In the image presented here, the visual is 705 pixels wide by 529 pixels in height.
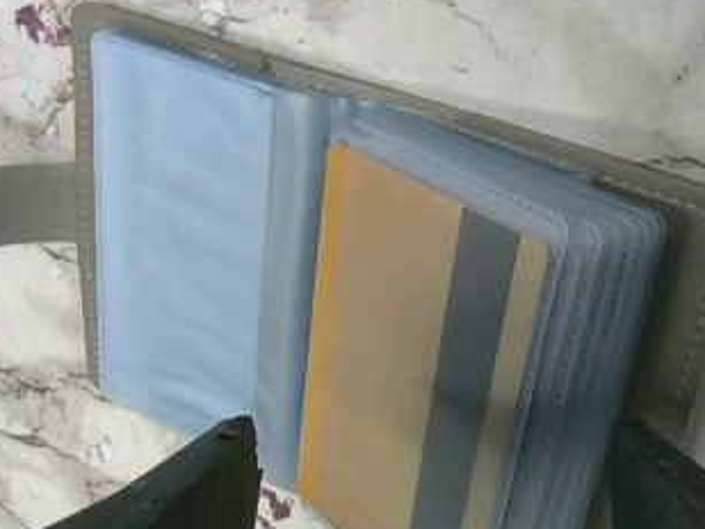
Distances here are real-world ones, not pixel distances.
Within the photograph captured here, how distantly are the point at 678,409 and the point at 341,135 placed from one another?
0.265 feet

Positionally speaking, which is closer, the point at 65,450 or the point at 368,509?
the point at 368,509

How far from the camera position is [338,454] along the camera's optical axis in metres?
0.192

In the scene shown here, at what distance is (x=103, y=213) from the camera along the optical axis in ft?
0.730

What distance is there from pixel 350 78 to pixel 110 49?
56 mm

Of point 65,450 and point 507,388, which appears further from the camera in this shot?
point 65,450

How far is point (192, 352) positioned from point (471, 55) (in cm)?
9.9

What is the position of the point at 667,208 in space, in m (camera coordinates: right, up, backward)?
(0.053, 0.009, -0.146)

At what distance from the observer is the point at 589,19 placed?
150 mm

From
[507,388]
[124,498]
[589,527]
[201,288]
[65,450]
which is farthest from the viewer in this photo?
[65,450]

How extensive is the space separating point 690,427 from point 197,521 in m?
0.094

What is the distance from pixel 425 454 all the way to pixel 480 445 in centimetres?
1.6

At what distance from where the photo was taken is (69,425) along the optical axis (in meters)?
0.282

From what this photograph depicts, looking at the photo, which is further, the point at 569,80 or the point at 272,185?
the point at 272,185

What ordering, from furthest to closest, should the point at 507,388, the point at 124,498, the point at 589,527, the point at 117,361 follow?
the point at 117,361 > the point at 589,527 > the point at 507,388 > the point at 124,498

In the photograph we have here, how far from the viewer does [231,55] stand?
0.647 feet

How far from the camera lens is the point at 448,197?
0.150 meters

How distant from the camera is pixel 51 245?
0.259 meters

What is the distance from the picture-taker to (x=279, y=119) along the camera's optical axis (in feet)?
0.596

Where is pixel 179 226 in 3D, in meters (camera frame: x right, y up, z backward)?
(-0.038, 0.008, -0.207)

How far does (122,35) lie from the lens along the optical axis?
0.203 m

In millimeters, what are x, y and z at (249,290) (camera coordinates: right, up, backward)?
(-22, -6, -201)

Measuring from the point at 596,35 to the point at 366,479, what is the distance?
9.9 centimetres
